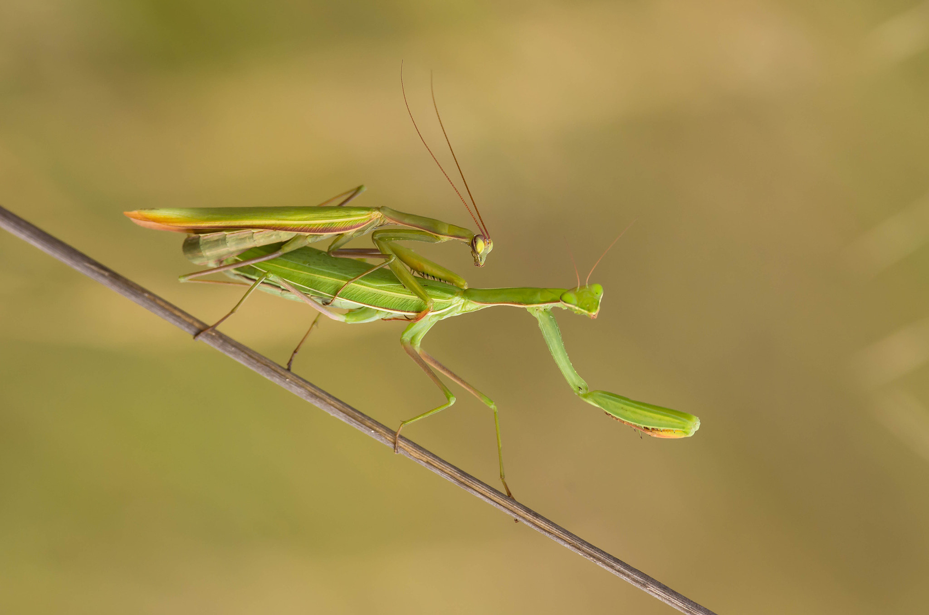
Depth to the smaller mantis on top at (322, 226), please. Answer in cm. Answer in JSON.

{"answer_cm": 8}

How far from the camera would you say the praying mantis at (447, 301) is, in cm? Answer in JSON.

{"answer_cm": 9}

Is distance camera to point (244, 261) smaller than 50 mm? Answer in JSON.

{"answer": false}

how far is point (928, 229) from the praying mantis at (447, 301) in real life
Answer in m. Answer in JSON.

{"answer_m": 0.10}

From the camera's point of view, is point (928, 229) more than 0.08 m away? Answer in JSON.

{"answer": true}

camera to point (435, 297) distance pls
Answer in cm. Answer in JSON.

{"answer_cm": 9}

